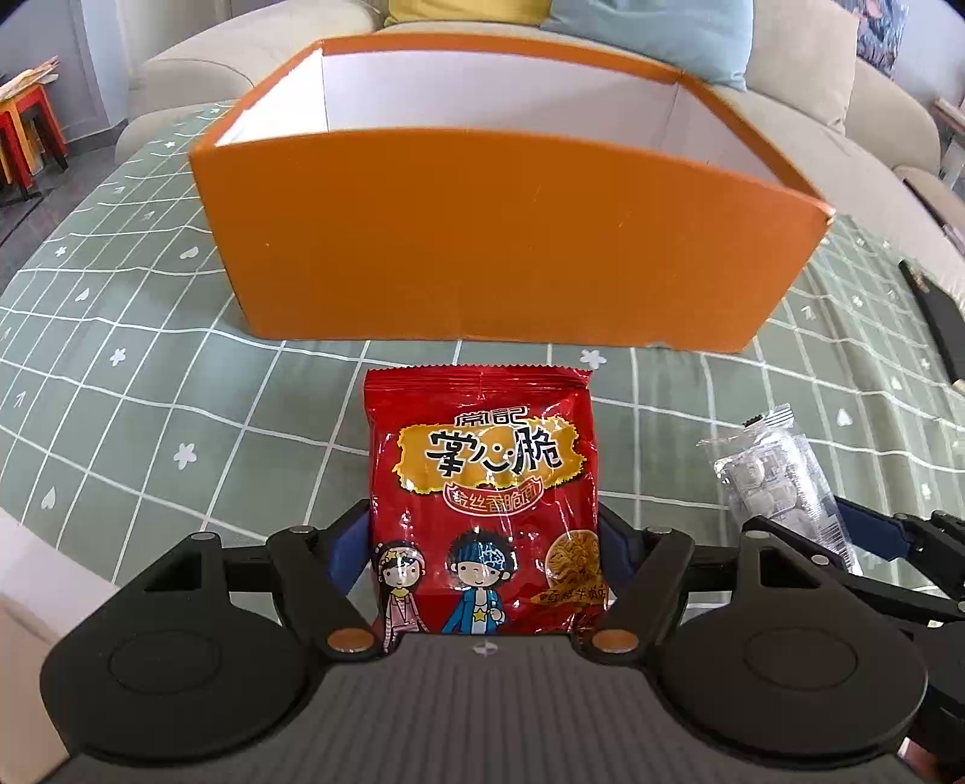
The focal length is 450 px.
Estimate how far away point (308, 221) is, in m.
0.14
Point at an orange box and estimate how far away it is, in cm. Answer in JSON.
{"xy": [467, 186], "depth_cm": 13.6}
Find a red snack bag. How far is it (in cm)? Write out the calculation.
Location: (480, 456)
Opposite edges: (371, 510), (596, 493)
Apparent span = √((596 - 371)² + (510 - 493)²) = 226 px
Physical span ≈ 6.6 cm
Depth = focal length × physical span / apparent span = 450 × 6.6 / 226 = 13.1 cm
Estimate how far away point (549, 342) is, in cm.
21.2
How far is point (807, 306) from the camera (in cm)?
27.5
